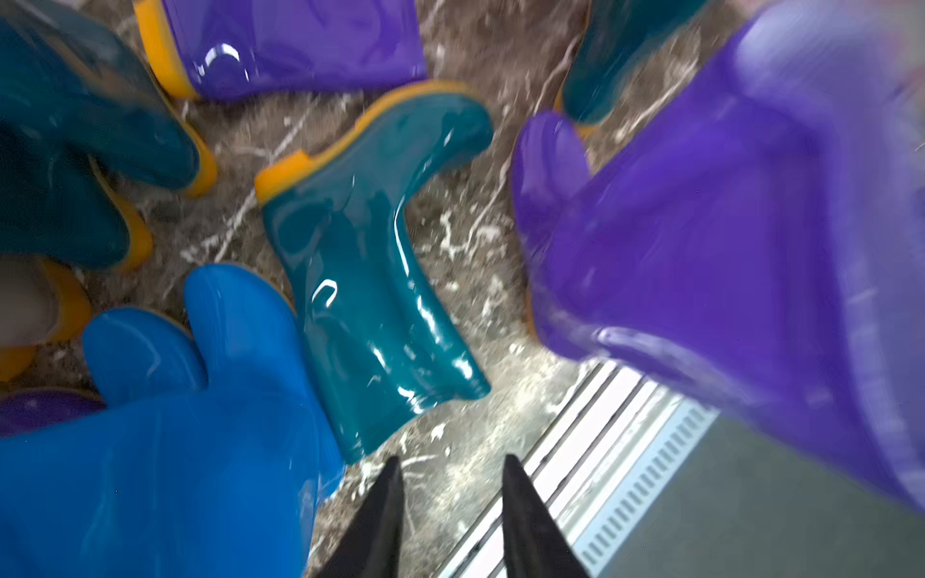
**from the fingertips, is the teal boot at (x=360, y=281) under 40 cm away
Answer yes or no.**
Yes.

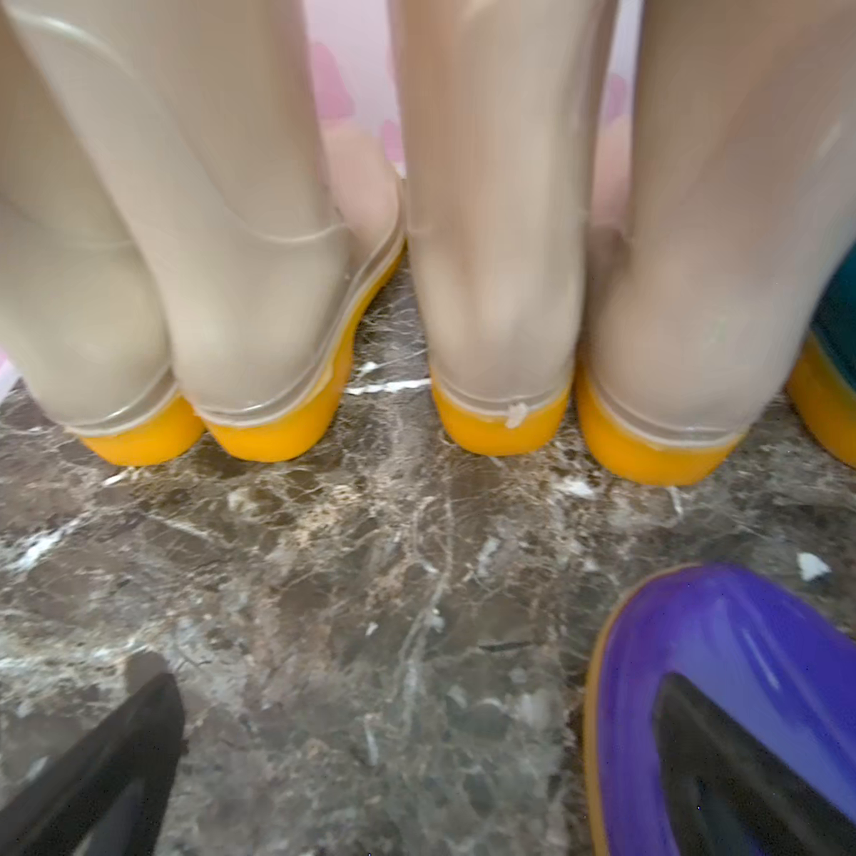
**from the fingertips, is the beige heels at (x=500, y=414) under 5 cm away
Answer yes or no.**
No.

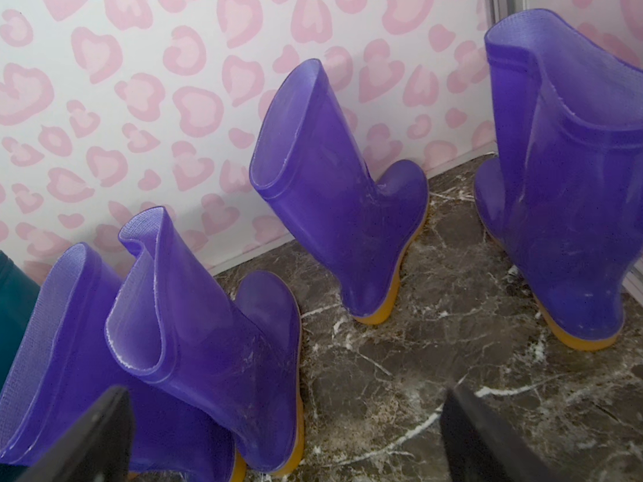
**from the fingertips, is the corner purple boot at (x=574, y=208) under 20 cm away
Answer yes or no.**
No.

